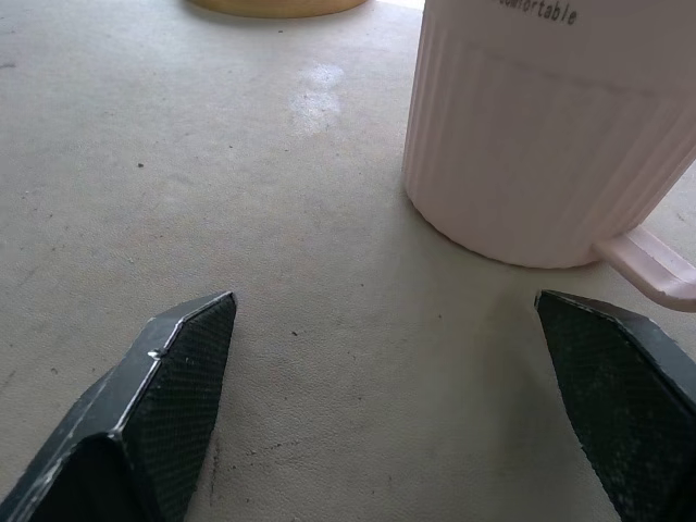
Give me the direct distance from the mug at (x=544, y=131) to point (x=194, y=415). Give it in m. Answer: 0.087
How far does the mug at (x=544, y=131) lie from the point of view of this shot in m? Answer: 0.087
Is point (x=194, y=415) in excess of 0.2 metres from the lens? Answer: No.
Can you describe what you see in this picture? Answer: A pale pink ribbed mug stands on a worn, speckled grey-beige surface beyond my two dark gripper fingers, with the edge of a round tan object at the top.
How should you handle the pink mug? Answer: Grip it gently and keep it upright, in case it has something in it.
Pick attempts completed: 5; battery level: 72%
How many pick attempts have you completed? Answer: 5 pick attempts
